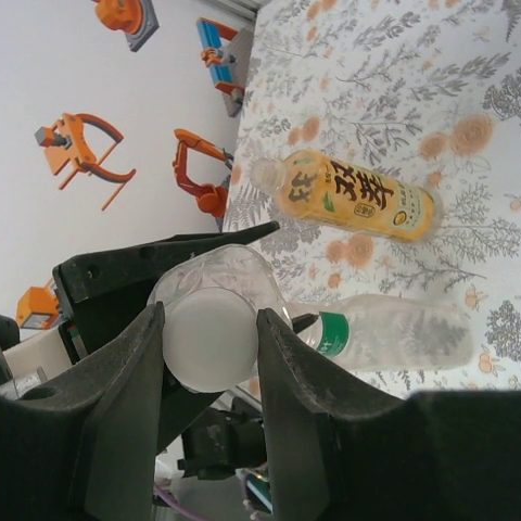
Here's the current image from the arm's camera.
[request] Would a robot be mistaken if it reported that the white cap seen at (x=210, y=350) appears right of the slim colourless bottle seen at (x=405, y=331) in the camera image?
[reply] yes
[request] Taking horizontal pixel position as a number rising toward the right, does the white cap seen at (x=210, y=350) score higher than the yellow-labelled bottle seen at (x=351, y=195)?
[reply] no
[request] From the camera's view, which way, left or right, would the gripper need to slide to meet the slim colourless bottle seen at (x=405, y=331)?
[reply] right
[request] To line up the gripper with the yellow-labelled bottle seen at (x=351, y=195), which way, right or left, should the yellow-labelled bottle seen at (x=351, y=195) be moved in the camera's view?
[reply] left
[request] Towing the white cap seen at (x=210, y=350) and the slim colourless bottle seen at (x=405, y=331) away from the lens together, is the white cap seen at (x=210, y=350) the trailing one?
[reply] yes
